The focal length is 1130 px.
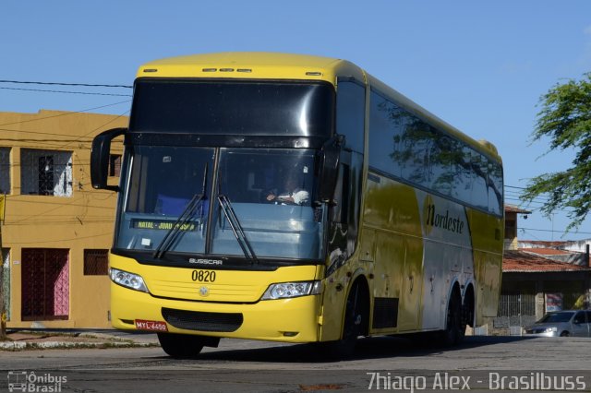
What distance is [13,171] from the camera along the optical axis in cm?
3944

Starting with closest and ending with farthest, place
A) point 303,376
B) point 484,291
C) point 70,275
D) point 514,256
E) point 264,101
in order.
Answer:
point 303,376 → point 264,101 → point 484,291 → point 70,275 → point 514,256

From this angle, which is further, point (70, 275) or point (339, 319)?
point (70, 275)

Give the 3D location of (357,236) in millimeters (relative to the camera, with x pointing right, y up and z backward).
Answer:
(819, -528, -14867)

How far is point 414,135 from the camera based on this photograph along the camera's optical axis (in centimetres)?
1805

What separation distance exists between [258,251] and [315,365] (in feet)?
5.34

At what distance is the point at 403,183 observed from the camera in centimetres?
1730

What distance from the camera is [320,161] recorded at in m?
13.4

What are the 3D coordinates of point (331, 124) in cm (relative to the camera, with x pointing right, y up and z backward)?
(44, 88, -1368)

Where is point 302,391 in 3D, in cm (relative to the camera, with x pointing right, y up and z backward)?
(6, -169, -981)

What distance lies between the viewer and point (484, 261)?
78.5ft

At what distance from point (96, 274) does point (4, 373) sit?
99.3 feet

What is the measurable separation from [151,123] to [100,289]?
27995mm

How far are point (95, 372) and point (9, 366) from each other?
1874 millimetres

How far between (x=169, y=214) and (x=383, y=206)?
3826 millimetres

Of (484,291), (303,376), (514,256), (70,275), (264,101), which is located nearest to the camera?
(303,376)

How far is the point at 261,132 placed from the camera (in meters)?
13.6

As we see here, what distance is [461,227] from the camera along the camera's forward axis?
21359mm

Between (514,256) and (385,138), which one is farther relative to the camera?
(514,256)

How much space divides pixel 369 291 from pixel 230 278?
285cm

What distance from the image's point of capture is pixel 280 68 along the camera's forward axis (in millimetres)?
13969

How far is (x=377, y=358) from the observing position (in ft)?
51.4

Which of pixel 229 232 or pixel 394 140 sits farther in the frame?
pixel 394 140
